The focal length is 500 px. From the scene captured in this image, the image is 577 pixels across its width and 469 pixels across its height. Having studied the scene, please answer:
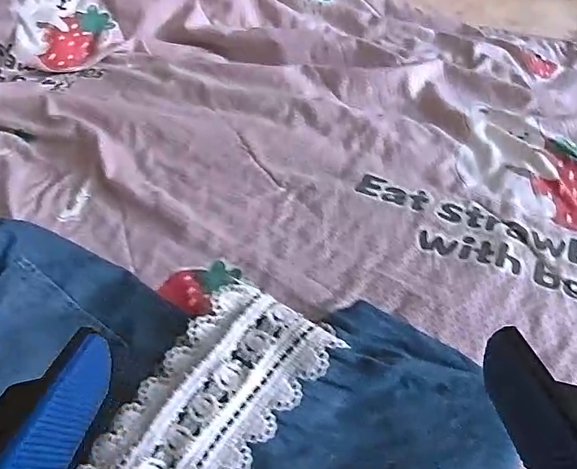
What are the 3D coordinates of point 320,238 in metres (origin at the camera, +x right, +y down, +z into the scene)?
(0.021, 0.003, 0.329)

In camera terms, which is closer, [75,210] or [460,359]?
[460,359]

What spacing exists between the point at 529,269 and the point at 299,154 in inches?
7.64

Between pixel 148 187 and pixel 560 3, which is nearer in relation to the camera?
pixel 148 187

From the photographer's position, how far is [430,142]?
15.45 inches

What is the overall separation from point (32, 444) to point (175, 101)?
1.379 feet

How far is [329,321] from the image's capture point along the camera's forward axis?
0.873ft

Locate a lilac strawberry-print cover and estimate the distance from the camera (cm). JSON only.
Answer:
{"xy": [375, 140], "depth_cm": 39.7}

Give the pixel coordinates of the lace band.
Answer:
(172, 465)

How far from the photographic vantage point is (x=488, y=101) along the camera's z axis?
43.1 centimetres

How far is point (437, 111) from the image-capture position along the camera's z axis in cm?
42.6

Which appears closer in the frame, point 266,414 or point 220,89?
point 266,414

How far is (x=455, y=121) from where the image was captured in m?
0.412

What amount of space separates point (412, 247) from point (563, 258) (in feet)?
0.347

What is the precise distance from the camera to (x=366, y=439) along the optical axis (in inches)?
8.48

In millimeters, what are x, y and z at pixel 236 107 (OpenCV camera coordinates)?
(-47, -115, 442)

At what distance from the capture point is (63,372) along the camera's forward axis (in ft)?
0.294

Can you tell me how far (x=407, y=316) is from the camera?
0.279 metres

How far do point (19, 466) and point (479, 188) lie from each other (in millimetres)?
347
